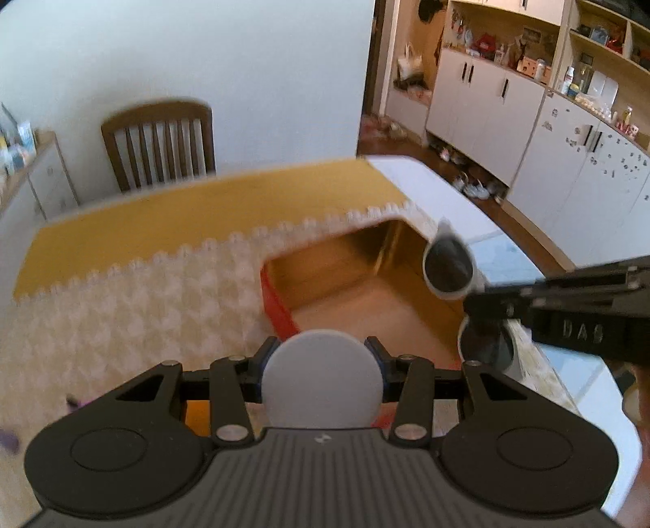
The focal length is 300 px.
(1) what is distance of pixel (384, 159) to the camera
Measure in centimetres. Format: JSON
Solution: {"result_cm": 59.1}
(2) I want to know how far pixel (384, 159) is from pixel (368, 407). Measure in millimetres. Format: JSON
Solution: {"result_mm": 578}
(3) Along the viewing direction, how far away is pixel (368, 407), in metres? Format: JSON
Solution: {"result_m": 0.096}
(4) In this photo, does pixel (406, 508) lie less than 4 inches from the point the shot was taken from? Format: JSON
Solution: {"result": true}
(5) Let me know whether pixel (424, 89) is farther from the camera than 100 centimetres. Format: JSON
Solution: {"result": true}
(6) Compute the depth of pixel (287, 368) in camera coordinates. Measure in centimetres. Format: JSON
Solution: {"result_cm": 10.2}
